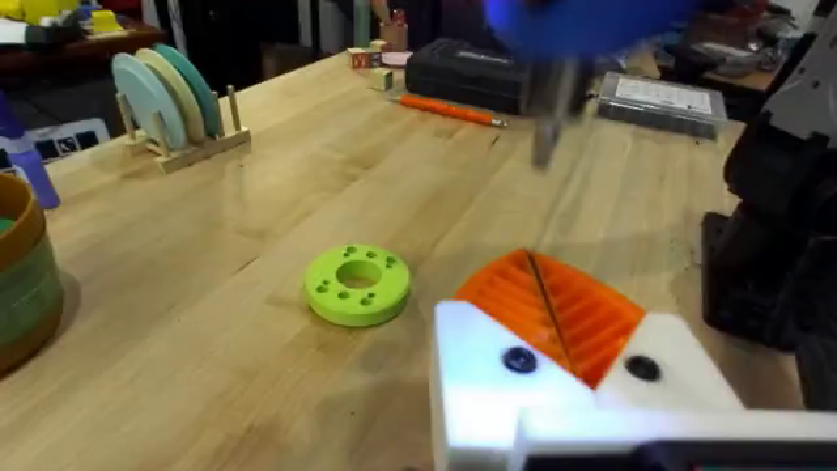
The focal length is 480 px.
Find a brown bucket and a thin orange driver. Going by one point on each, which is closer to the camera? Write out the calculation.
Brown bucket: at (20, 274), depth ≈ 30.8 cm
Thin orange driver: at (450, 111), depth ≈ 75.6 cm
Compare the depths: 30.8 < 75.6
Answer: brown bucket
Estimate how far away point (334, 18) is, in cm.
315.8
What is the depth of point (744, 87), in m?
1.175
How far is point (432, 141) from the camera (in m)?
0.681
